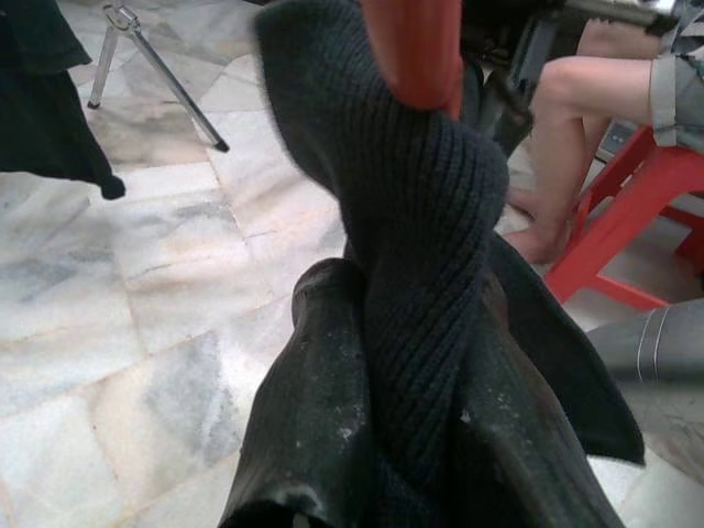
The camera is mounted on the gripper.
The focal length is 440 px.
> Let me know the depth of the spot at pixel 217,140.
116.5 cm
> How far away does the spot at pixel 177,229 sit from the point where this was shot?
101.9 cm
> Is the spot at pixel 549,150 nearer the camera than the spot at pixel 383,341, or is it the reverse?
The spot at pixel 383,341
